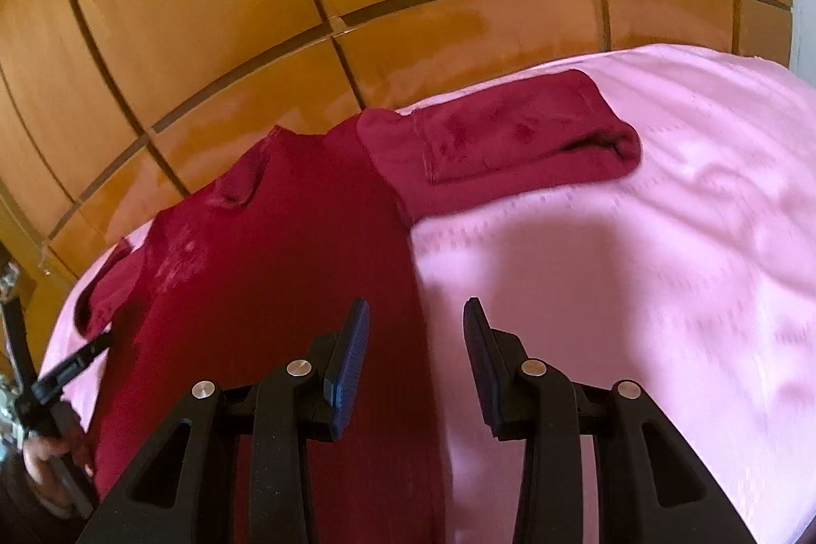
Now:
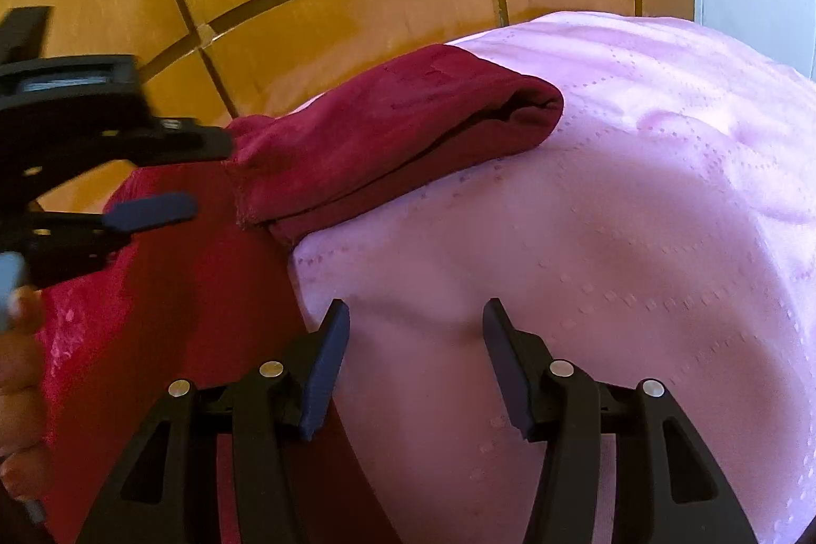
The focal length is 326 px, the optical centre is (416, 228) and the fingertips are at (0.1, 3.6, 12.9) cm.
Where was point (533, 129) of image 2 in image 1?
[610, 164]
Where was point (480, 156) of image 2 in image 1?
[562, 179]
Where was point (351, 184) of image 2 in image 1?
[463, 183]
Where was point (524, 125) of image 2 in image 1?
[604, 159]
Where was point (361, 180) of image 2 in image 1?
[471, 181]
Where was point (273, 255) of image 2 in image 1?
[396, 229]
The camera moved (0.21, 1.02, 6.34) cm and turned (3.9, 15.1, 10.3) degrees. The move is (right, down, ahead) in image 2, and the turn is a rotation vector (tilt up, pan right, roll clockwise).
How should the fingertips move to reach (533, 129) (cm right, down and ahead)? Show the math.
In image 1: (610, 164)
Lens distortion: too large to triangulate
Depth by eye ≈ 16.6 cm
Right of the camera ≈ 6.4 cm
Down from the camera ≈ -5.5 cm
Offset = (right, down, depth) - fingertips = (6.4, -5.5, 16.6) - (0.1, 3.6, 12.9) = (6.3, -9.1, 3.7) cm
Would the fingertips close on that exact spot? no
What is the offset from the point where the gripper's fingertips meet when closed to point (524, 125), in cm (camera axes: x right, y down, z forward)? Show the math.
In image 1: (604, 159)
Lens distortion: too large to triangulate
Depth by eye ≈ 16.3 cm
Right of the camera ≈ 5.8 cm
Down from the camera ≈ -5.6 cm
Offset = (right, down, depth) - fingertips = (5.8, -5.6, 16.3) - (0.1, 3.6, 12.9) = (5.7, -9.2, 3.4) cm
Would the fingertips close on that exact spot? no
